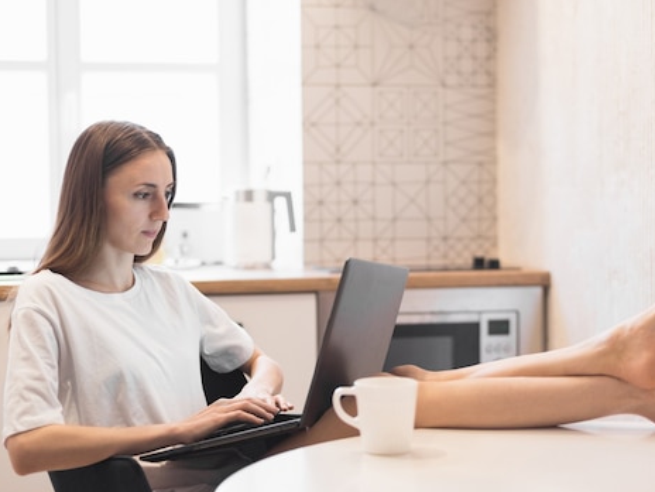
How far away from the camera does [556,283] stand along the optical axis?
2.74 m

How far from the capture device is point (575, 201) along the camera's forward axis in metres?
2.59

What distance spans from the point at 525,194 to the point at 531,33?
46 cm

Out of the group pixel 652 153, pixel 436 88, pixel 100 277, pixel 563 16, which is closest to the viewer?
pixel 100 277

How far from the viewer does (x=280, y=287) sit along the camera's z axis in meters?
2.63

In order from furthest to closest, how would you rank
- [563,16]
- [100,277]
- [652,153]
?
[563,16] > [652,153] > [100,277]

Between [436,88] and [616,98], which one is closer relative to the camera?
[616,98]

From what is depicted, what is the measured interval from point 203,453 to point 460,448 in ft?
1.26

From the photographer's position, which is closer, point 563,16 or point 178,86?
point 563,16

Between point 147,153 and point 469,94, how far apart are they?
1.67 meters

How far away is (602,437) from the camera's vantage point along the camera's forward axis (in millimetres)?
1307

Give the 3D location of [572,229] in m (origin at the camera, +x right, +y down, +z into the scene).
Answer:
(0.64, -0.04, 2.62)

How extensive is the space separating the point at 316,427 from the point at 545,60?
1579 millimetres

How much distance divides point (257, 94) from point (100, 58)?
1.85 ft

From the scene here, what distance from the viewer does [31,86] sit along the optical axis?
350 centimetres

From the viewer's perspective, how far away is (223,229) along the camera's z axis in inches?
140

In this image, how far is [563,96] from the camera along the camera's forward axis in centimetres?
265

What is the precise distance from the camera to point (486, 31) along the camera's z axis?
3.15m

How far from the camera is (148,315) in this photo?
172 centimetres

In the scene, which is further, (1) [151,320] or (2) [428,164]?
(2) [428,164]

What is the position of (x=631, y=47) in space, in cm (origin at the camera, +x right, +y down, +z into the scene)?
(69, -45, 226)

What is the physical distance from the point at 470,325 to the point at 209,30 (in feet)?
5.04

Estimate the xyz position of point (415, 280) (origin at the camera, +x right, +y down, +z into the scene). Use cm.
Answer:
(24, 9, 271)
